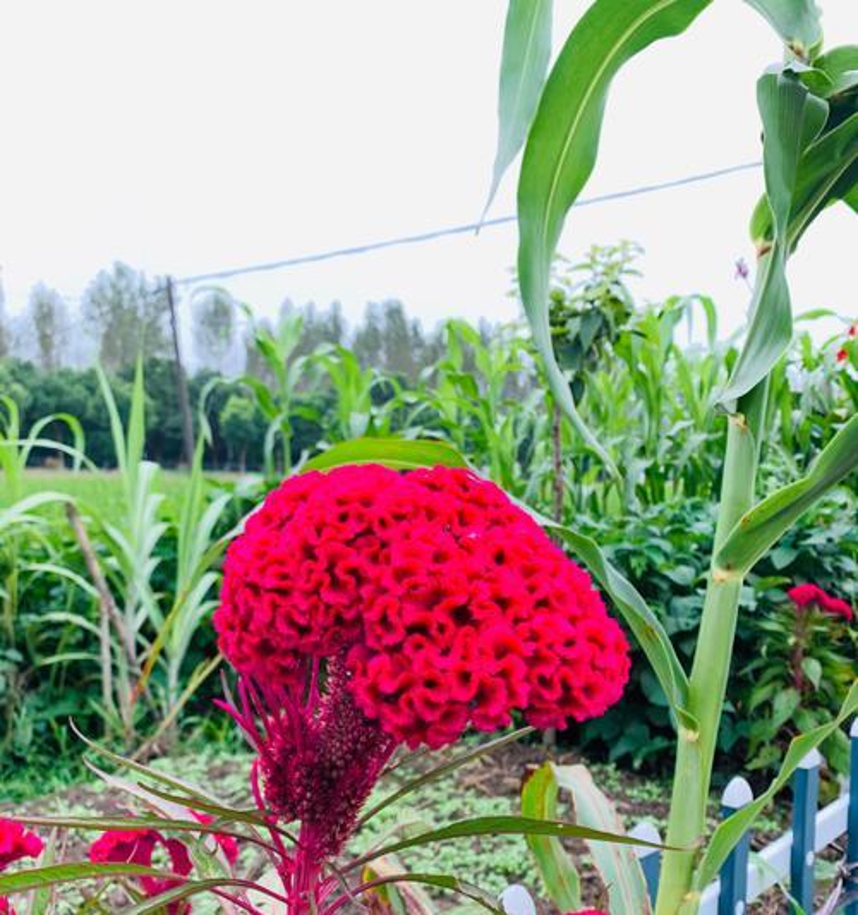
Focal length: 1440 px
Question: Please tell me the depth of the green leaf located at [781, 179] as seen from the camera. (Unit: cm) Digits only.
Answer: 120.8

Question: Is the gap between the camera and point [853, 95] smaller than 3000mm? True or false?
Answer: True

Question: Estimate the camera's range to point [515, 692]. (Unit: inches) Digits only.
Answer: 39.4

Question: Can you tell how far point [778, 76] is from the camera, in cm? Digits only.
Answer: 119.5

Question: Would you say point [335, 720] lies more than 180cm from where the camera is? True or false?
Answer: False

